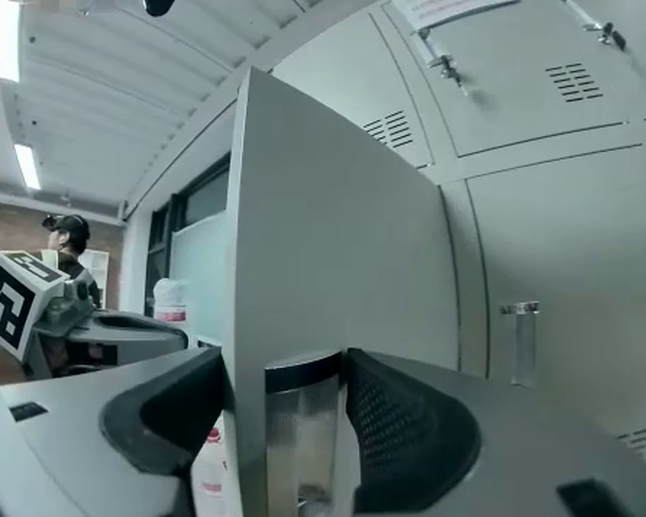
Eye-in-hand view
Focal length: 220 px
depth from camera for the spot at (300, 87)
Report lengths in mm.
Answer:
Depth: 408 mm.
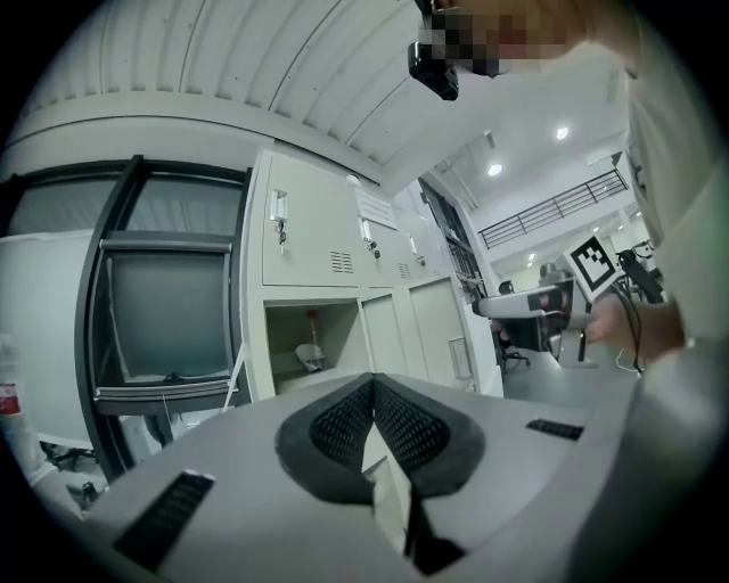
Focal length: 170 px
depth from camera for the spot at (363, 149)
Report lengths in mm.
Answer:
Depth: 1436 mm.
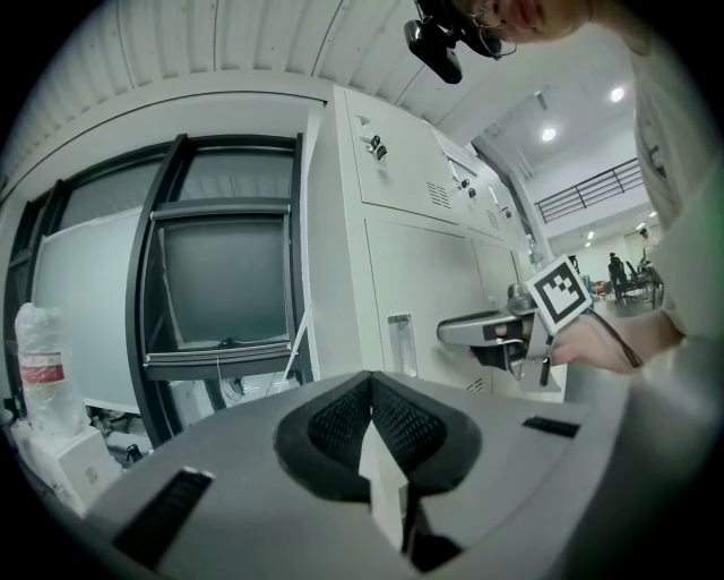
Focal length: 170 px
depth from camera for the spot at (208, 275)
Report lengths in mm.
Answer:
Depth: 766 mm.
